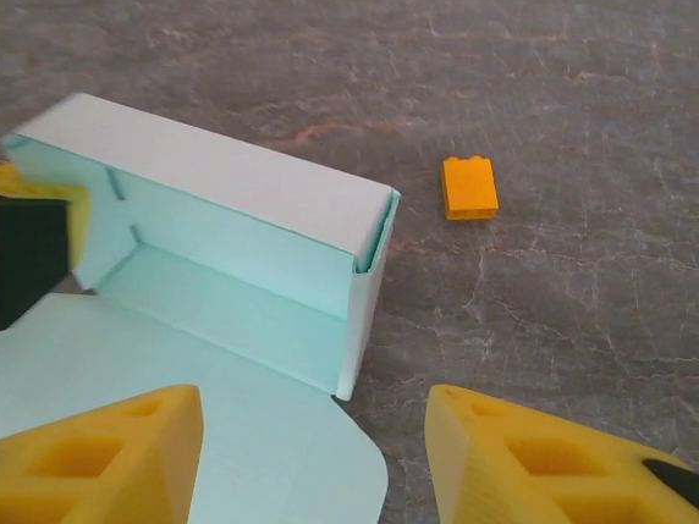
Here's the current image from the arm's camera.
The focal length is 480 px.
### Considering the gripper fingers open to 1.4 cm, is the tiny orange cube at pixel (471,187) too wide to fit between them? Answer in JSON.
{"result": true}

### Seen from the wrist camera, is moving the tiny orange cube at pixel (471,187) toward the box at pixel (223,243) a move to the right or to the left? Answer in JSON.
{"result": "left"}

